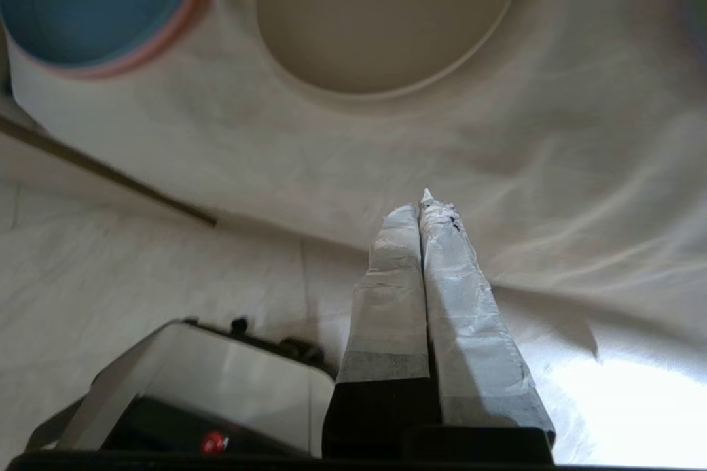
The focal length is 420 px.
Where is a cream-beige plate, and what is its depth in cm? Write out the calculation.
Location: (376, 46)
Edge pixels: (268, 50), (477, 50)
Size in the image = 477 − 268 = 209 px
Physical size ≈ 15.5 cm
Depth = focal length × physical size ÷ size in the image = 420 × 15.5 ÷ 209 = 31.1 cm
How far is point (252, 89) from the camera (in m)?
0.329
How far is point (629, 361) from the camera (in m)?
0.630
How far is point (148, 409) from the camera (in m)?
0.547
